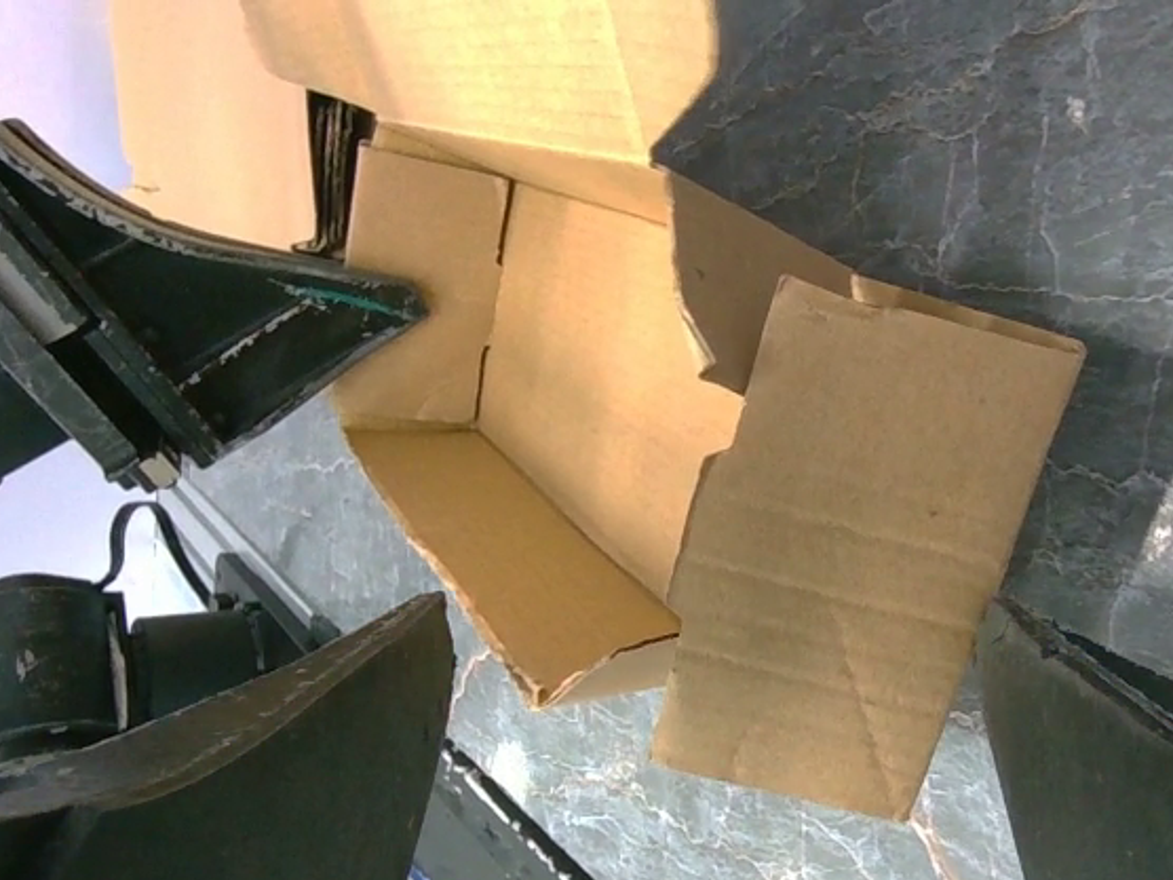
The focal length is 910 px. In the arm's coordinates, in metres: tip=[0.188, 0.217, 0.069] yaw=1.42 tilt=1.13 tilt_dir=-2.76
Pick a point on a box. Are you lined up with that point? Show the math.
Box: at (655, 328)
Where the gripper would land if lowered straight down: (711, 611)
Error right in the image ≈ -0.073 m
Error up in the image ≈ 0.065 m
Image right, in the arm's axes = (cos(yaw), sin(yaw)) = (cos(1.42), sin(1.42)) = (0.150, 0.989)
Image up, in the arm's axes = (-sin(yaw), cos(yaw)) = (-0.989, 0.150)
Move = error right × image right + error up × image up = -0.073 × (0.150, 0.989) + 0.065 × (-0.989, 0.150) = (-0.075, -0.062) m
New position = tip + move = (0.188, 0.217) + (-0.075, -0.062) = (0.113, 0.155) m
Distance to move = √((-0.075)² + (-0.062)²) = 0.097 m
Lined up (within 0.02 m)? 0.097 ≥ 0.02, so no
